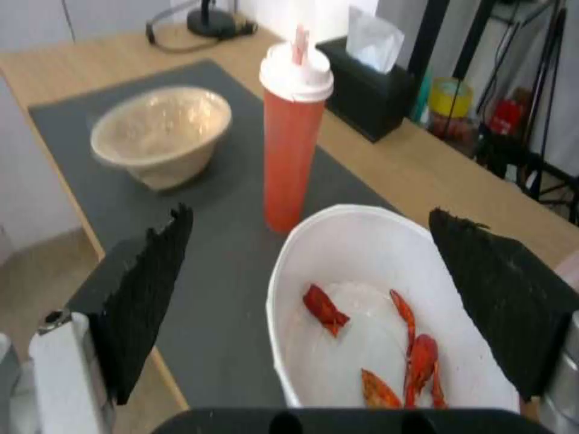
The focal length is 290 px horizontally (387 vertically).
Operator: Which is closest to the camera between the spot at 460,62 and the spot at 530,49? Tell me briefly.
Robot: The spot at 460,62 is nearer the lens.
Operator: Which object, the spot at 339,136 or the spot at 175,106, has more distance to the camera? Tell me briefly.
Robot: The spot at 339,136 lies farther out.
Operator: Calculate the distance from the spot at 460,62 to the spot at 327,221. Tell me briefly.
Robot: They're about 115 centimeters apart.
Operator: Which is further into the scene, the spot at 35,99 or the spot at 327,221? Tell me briefly.
Robot: Farther: the spot at 35,99
Operator: Estimate the real-world distance between the spot at 530,49 and the spot at 35,99. Tell me briefly.
Robot: I get 298 centimeters.
Operator: Depth estimate for the spot at 236,306, please. Tell me briefly.
Robot: Around 37 centimeters.
Operator: Determine the distance from the spot at 236,306 to the spot at 175,106. Tell me briefly.
Robot: Straight line: 30 centimeters.
